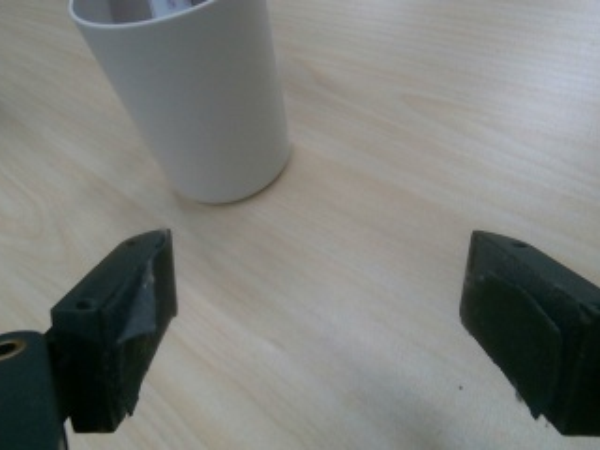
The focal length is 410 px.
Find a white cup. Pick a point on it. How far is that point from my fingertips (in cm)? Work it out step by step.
Where the fingertips would meet: at (312, 248), depth: about 11.2 cm
White cup: at (194, 96), depth: about 15.9 cm
Ahead = object depth - fingertip depth = 15.9 - 11.2 = 4.7 cm
Right of the fingertips: about -4.2 cm
Down from the fingertips: about -5.6 cm
Straight-line distance = sqrt(ahead^2 + right^2 + down^2) = sqrt(4.7^2 + (-4.2)^2 + (-5.6)^2) = 8.4 cm
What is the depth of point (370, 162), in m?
0.212
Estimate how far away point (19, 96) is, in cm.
32.5
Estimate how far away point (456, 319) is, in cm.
15.4
